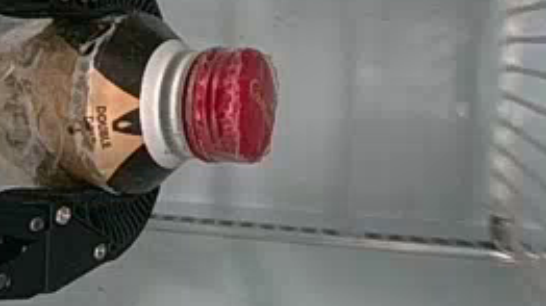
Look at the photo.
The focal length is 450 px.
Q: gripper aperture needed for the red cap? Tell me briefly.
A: The real width of the red cap is roughly 3.1 centimetres.
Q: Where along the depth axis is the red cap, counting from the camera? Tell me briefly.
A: The depth of the red cap is 14.6 centimetres.
